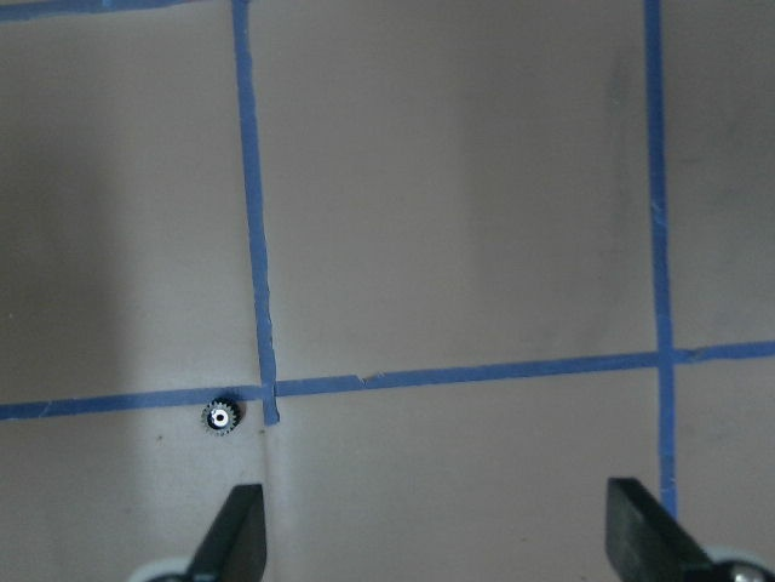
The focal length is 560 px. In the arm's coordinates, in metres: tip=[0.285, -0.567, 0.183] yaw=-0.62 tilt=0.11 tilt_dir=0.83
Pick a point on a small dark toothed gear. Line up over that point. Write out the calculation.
Small dark toothed gear: pixel (222, 412)
Going straight down, the gripper lands at: (406, 382)
Gap right in the image ≈ -0.114 m
Gap up in the image ≈ -0.015 m
Image right, in the arm's axes = (cos(yaw), sin(yaw)) = (cos(-0.62), sin(-0.62)) = (0.814, -0.581)
Image up, in the arm's axes = (-sin(yaw), cos(yaw)) = (0.581, 0.814)
Move = gap right · image right + gap up · image up = -0.114 · (0.814, -0.581) + (-0.015) · (0.581, 0.814) = (-0.102, 0.054) m
Target = tip + move = (0.285, -0.567) + (-0.102, 0.054) = (0.183, -0.513) m
Length of the move = √((-0.102)² + 0.054²) = 0.115 m
Lined up to begin with (within 0.02 m)? 0.115 ≥ 0.02, so no
